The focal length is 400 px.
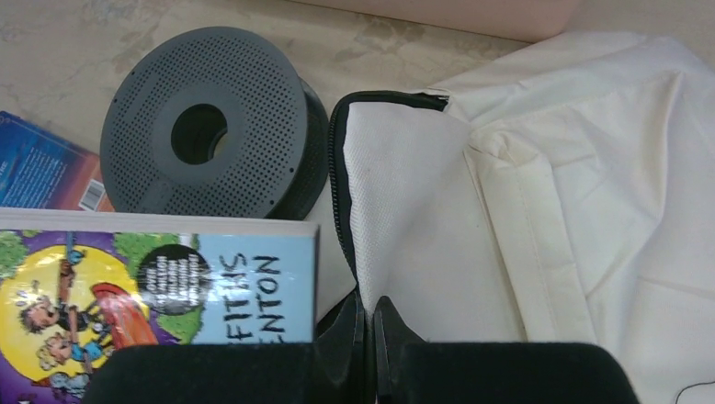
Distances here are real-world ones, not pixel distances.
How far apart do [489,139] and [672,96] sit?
0.130 m

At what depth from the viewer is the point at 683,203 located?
0.830 feet

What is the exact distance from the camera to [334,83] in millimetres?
399

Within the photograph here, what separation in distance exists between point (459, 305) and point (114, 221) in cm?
21.7

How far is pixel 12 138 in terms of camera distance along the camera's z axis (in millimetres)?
456

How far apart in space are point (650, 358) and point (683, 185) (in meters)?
0.117

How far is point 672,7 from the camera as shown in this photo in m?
0.332

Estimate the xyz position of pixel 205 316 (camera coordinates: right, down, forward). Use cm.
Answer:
(-6.8, 5.1, 18.0)

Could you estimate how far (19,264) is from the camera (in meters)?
0.180

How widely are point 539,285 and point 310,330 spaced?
16.1 cm

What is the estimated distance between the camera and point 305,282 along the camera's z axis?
18.5 cm

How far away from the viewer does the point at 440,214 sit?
294mm

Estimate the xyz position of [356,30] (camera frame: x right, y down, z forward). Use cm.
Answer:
(-0.1, -17.3, 40.3)

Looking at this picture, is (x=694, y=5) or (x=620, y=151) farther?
(x=694, y=5)

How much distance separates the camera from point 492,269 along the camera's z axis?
0.282 metres

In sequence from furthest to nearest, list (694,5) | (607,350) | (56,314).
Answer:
(694,5) > (607,350) > (56,314)

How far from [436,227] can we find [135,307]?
0.641 feet

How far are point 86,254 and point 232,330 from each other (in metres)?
0.072

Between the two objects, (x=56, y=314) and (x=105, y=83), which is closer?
(x=56, y=314)

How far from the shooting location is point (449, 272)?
0.285 meters

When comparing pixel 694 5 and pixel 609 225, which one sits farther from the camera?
pixel 694 5

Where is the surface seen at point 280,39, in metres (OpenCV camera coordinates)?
(-0.080, -0.171, 0.423)

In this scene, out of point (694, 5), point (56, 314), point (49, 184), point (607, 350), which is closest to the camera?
point (56, 314)
